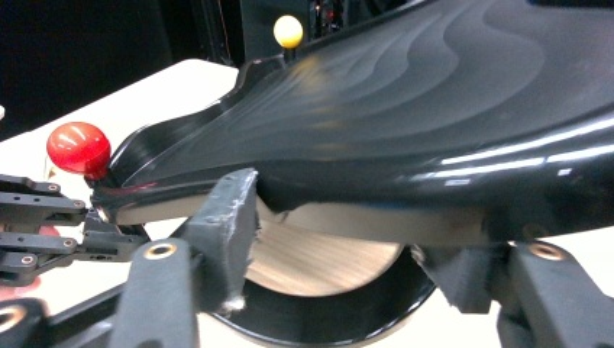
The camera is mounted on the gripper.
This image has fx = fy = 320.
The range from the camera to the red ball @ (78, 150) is 19.1 cm.
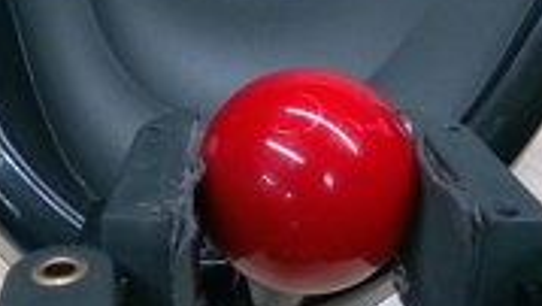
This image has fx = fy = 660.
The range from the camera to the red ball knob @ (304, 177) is 8.9 cm.
